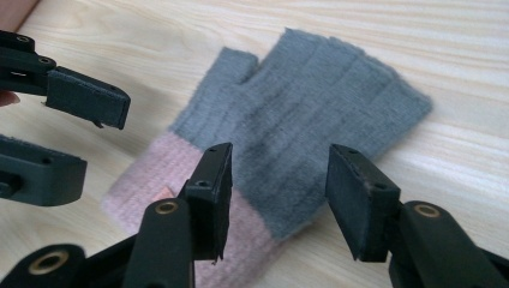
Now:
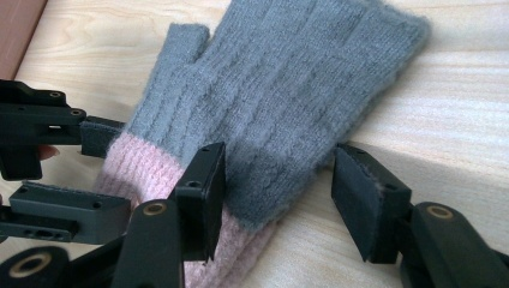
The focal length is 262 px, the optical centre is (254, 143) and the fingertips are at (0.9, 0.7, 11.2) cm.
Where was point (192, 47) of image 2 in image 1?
[242, 71]
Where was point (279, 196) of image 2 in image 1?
[305, 214]
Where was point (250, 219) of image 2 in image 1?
[280, 230]
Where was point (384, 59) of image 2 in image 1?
[400, 121]
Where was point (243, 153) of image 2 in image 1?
[275, 173]
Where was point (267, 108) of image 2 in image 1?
[301, 140]
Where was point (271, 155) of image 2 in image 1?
[301, 179]
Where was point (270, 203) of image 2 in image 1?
[298, 219]
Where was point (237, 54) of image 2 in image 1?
[281, 88]
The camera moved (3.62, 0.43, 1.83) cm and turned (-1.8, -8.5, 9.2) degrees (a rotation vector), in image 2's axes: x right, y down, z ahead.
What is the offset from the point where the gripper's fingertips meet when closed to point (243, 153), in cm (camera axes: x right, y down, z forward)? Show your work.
Same point in image 1: (275, 173)
Lens distortion: small
With the camera's turn undone = (275, 173) rotated by (1.8, 8.5, -9.2) degrees = (319, 158)
Parallax in x = 319 − 243 = 76 px
Pixels from centre = 319 − 254 = 65 px
Depth = (focal length × move right − pixels from centre × move ahead) / parallax = (262 × 3.62 − 65 × 1.83) / 76 = (948.44 − 118.95) / 76 = 829.49 / 76 = 10.9 cm
Right of the camera = (x − centre x) × depth / focal length = (243 − 254) × 10.9 / 262 = -0.5 cm
Down from the camera = (y − centre y) × depth / focal length = (153 − 143) × 10.9 / 262 = 0.4 cm
Offset = (right, down, depth) − fingertips = (-0.5, 0.4, 10.9) − (0.9, 0.7, 11.2) = (-1.4, -0.3, -0.3) cm
Between the fingers? yes
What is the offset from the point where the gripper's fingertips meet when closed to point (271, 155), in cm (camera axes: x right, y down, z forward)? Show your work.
Same point in image 1: (301, 179)
Lens distortion: small
With the camera's turn undone = (301, 179) rotated by (1.8, 8.5, -9.2) degrees = (347, 160)
Parallax in x = 347 − 271 = 76 px
Pixels from centre = 347 − 254 = 93 px
Depth = (focal length × move right − pixels from centre × move ahead) / parallax = (262 × 3.62 − 93 × 1.83) / 76 = (948.44 − 170.19) / 76 = 778.25 / 76 = 10.2 cm
Right of the camera = (x − centre x) × depth / focal length = (271 − 254) × 10.2 / 262 = 0.7 cm
Down from the camera = (y − centre y) × depth / focal length = (155 − 143) × 10.2 / 262 = 0.5 cm
Offset = (right, down, depth) − fingertips = (0.7, 0.5, 10.2) − (0.9, 0.7, 11.2) = (-0.2, -0.2, -1.0) cm
Between the fingers? yes
